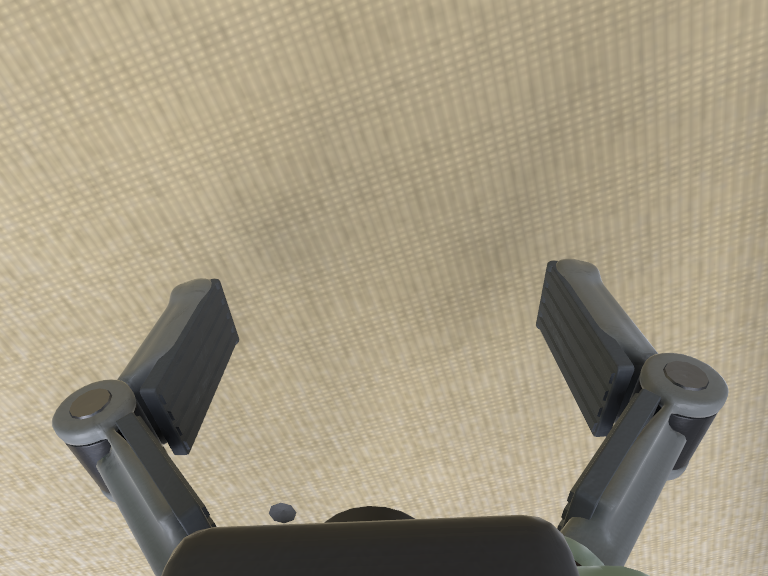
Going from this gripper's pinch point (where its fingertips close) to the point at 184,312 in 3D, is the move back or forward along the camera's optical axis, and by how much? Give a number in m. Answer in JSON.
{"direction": "back", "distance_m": 0.021}

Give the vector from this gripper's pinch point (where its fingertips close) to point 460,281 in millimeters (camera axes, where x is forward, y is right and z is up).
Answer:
(39, 31, 6)

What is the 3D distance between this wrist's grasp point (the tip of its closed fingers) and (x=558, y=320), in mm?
51

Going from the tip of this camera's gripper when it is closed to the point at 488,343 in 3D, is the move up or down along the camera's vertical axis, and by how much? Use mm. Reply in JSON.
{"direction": "down", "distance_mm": 20}

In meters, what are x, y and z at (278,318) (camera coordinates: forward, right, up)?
(0.182, -0.044, -0.013)

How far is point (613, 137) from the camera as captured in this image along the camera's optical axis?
14.9 cm

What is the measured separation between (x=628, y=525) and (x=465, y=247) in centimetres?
11.1

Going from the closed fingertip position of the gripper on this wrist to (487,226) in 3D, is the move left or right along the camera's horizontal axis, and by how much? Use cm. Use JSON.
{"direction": "right", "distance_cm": 3.9}

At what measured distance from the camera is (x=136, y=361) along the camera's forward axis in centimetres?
10.2

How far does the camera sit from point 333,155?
151mm

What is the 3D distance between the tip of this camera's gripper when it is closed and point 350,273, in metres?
0.04

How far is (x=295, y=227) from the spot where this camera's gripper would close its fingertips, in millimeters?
50

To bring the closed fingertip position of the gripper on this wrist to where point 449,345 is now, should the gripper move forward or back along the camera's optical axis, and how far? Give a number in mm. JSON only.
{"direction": "forward", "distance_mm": 54}

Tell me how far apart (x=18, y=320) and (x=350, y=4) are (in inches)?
7.08

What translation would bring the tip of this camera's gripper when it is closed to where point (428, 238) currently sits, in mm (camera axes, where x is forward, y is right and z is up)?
(30, 17, 23)

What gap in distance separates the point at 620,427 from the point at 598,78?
0.374 feet

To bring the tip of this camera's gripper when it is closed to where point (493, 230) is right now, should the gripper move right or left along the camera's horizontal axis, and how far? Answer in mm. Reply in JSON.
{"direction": "right", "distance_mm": 41}

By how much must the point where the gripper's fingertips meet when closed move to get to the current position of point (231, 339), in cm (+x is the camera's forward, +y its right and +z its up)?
(-0.1, -4.8, -1.2)

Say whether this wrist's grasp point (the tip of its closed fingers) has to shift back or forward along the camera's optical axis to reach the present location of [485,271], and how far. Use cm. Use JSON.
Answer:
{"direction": "forward", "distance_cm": 3.7}

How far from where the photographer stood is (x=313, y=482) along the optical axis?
232 mm
